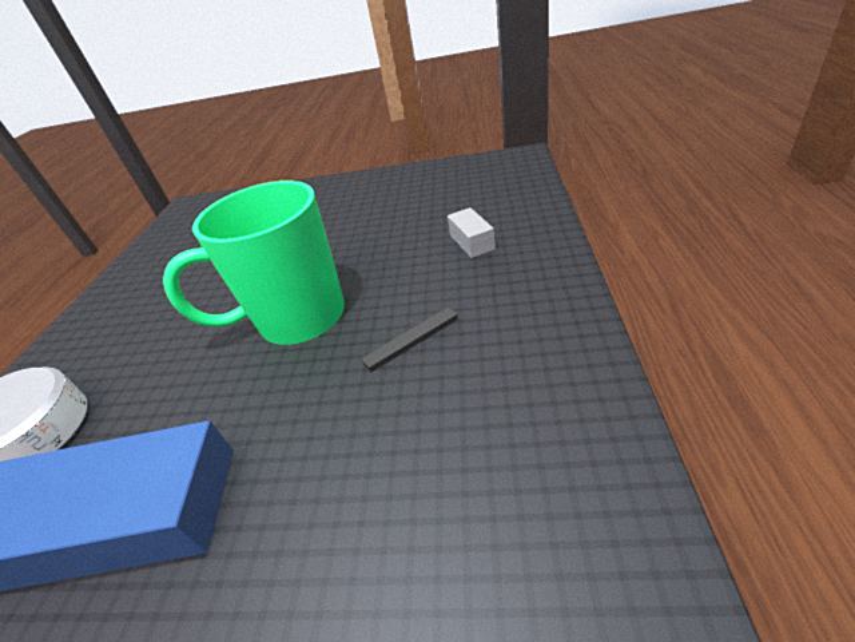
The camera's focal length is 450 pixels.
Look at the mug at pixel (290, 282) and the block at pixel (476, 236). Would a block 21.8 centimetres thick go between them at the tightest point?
no
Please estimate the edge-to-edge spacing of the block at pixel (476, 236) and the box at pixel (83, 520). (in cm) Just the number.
25.6
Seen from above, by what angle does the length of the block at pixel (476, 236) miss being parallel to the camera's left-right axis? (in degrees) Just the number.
69
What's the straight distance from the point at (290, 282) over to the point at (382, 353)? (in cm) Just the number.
8.6
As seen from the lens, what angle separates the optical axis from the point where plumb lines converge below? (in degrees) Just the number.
49
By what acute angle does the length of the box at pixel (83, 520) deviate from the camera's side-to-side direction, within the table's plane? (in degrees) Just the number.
6
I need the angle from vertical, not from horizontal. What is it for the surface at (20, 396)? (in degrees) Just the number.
90
